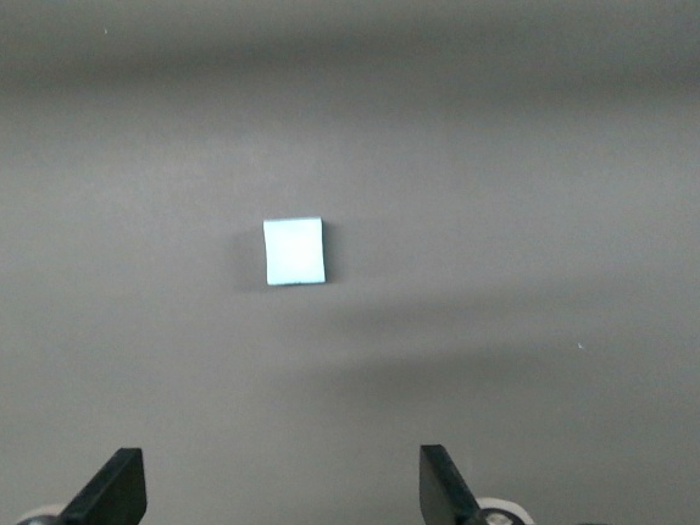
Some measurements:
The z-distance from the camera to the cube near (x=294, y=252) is 46.7 cm.
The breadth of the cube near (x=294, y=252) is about 5.9 cm.
